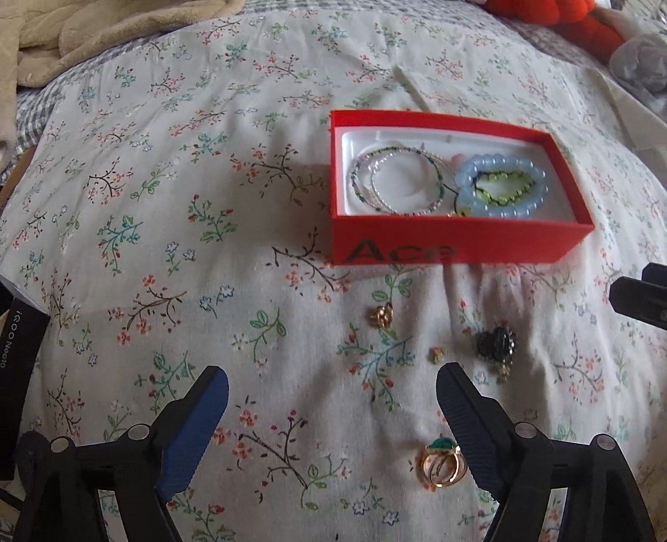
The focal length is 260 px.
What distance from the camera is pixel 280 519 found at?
0.438 ft

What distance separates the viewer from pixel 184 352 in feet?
0.560

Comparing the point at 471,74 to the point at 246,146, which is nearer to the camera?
the point at 246,146

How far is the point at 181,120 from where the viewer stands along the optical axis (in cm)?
26.6

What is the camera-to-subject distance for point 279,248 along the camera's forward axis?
20.2cm

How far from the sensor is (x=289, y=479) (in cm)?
14.6

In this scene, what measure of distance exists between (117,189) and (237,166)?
119 mm

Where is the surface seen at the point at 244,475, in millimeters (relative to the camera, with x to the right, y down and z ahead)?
(-51, 110, 144)

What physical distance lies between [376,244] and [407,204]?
34 millimetres

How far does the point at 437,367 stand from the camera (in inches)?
7.02

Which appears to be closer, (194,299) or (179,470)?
(179,470)

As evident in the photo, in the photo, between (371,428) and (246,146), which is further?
(246,146)

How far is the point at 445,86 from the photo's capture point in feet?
1.006

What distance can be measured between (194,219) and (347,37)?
316 mm

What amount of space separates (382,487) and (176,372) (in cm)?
13.9

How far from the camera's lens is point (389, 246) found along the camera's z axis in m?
0.182

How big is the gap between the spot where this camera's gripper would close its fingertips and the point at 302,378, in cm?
5.1

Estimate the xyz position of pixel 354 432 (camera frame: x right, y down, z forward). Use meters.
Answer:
(0.011, 0.086, 0.161)

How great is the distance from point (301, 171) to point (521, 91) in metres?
0.373

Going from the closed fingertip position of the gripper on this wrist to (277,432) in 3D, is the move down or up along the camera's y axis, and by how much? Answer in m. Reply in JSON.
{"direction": "down", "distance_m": 0.052}

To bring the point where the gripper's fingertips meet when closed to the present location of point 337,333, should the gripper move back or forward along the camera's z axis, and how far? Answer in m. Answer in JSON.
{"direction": "forward", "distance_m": 0.055}

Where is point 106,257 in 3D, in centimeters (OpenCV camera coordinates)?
(-18.1, -1.9, 19.5)

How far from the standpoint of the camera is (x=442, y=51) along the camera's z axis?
1.062ft

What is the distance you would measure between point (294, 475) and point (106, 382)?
13.8 cm

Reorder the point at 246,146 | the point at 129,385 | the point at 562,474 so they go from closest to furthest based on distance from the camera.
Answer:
the point at 562,474
the point at 129,385
the point at 246,146

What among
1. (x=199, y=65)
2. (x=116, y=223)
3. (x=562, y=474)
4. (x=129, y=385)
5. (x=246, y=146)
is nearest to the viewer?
(x=562, y=474)

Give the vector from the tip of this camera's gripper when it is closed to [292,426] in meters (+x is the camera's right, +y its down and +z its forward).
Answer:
(-0.023, 0.049, 0.031)
